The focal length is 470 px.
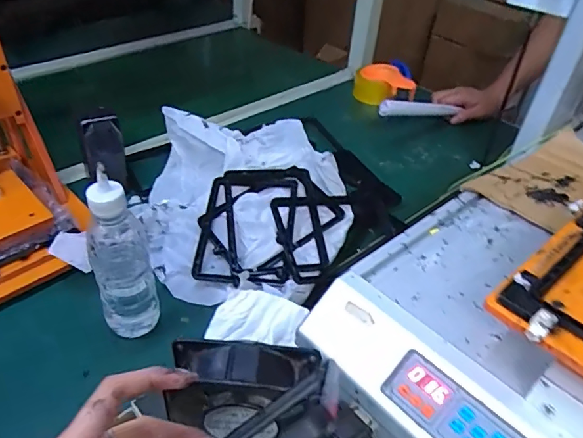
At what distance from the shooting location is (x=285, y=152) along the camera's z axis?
669 millimetres

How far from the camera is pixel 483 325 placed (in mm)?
397

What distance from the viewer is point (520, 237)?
0.488 m

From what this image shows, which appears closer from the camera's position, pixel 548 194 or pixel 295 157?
pixel 548 194

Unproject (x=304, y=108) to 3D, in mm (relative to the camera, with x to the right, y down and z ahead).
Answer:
(27, -232, 994)

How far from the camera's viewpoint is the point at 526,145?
0.652 metres

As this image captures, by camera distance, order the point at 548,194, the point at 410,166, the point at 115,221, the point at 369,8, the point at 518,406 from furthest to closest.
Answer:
the point at 369,8, the point at 410,166, the point at 548,194, the point at 115,221, the point at 518,406

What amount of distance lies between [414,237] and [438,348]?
137mm

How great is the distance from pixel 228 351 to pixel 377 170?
541 mm

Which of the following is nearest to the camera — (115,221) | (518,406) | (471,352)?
(518,406)

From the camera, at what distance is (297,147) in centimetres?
66.7

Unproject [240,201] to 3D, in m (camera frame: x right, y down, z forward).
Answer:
(-0.070, -0.023, 0.634)

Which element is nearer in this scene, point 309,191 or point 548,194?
point 548,194

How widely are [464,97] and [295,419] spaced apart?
0.797m

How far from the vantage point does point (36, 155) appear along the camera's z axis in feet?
2.135

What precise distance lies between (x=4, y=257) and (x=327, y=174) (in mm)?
410

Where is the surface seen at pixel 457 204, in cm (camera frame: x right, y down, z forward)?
(18.2, -1.6, 52.8)

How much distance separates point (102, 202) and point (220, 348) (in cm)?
16.4

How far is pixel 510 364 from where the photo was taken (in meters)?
0.372

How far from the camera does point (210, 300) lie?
557 mm

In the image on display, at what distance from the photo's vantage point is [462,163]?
0.829 meters

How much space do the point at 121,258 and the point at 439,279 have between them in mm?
308

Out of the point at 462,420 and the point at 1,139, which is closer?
the point at 462,420
